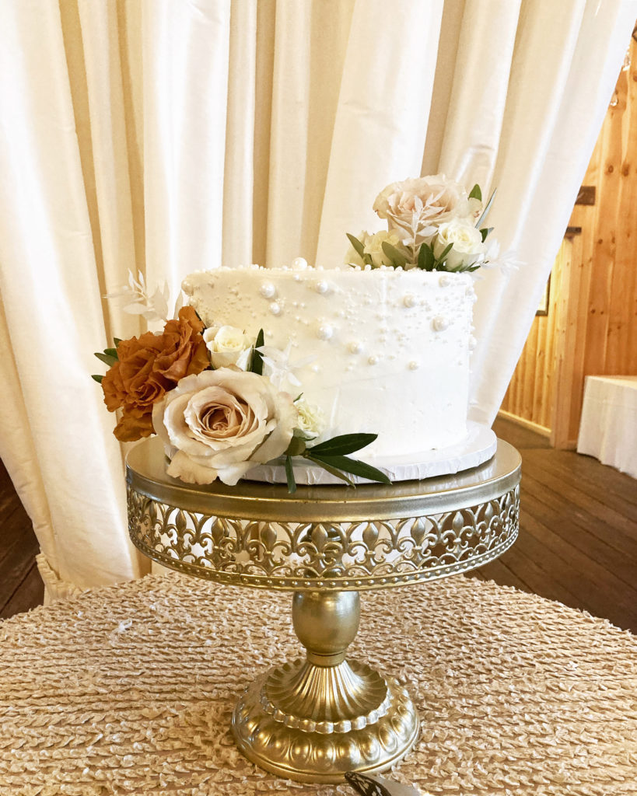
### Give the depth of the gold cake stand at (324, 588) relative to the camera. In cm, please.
I'd estimate 70.3 cm.

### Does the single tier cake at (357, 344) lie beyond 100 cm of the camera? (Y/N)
N.

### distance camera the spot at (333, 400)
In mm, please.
The depth is 783 mm.

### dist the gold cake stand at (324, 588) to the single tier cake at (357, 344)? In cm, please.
Close to 19.1 cm.

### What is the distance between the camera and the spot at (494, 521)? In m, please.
Its depth is about 0.751 m.

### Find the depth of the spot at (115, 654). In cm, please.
Maybe 98.0 cm.

